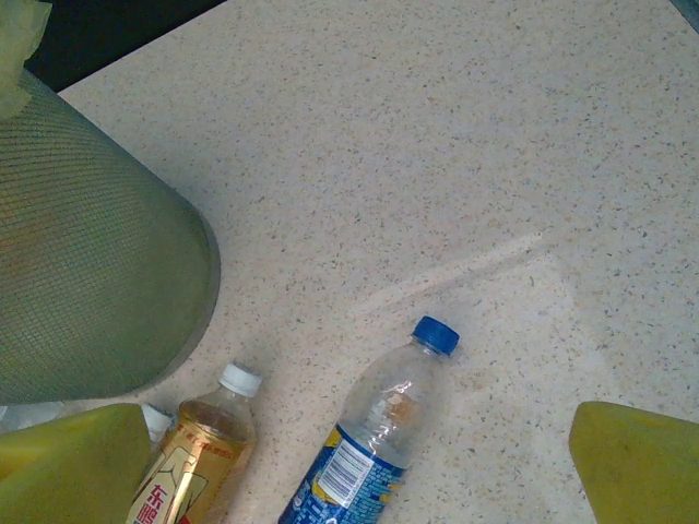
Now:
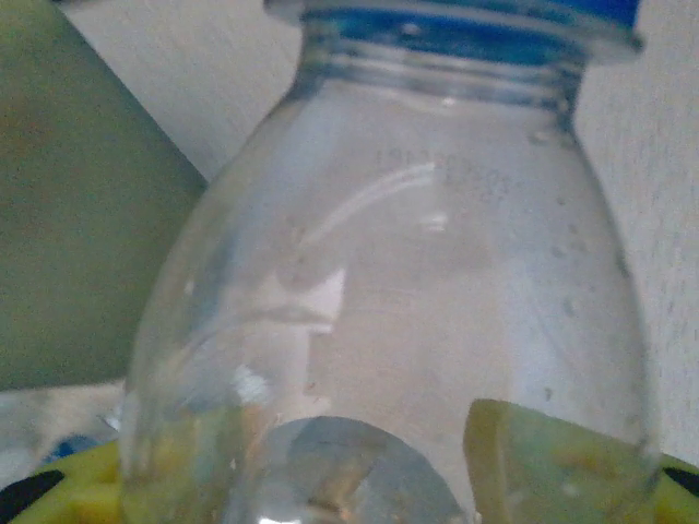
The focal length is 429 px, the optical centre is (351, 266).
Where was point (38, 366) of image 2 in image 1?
[58, 373]
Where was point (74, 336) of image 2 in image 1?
[84, 346]
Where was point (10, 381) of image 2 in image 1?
[38, 387]
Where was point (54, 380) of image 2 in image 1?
[76, 388]
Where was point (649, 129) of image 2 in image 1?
[584, 111]
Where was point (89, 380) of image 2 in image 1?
[107, 388]
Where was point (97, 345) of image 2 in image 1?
[106, 354]
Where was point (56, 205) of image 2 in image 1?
[52, 240]
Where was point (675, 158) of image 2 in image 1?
[610, 135]
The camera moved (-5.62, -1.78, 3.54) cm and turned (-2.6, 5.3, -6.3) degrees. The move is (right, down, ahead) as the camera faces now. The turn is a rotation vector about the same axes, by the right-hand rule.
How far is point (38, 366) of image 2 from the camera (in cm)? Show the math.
Same point in image 1: (58, 373)
Lens distortion: small
Without the rotation = (58, 373) rotated by (2.6, -5.3, 6.3) degrees = (-11, 323)
Parallax in x = -11 - 38 = -49 px
Pixels from centre = -11 - 351 = -362 px
Depth = (focal length * move right - pixels from centre * move ahead) / parallax = (429 * (-5.62) - (-362) * 3.54) / (-49) = (-2410.98 - (-1281.48)) / (-49) = -1129.5 / (-49) = 23.1 cm
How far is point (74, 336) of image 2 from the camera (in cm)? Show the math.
Same point in image 1: (84, 346)
Lens distortion: small
Without the rotation = (84, 346) rotated by (2.6, -5.3, 6.3) degrees = (21, 297)
Parallax in x = 21 - 74 = -53 px
Pixels from centre = 21 - 351 = -330 px
Depth = (focal length * move right - pixels from centre * move ahead) / parallax = (429 * (-5.62) - (-330) * 3.54) / (-53) = (-2410.98 - (-1168.2)) / (-53) = -1242.78 / (-53) = 23.4 cm
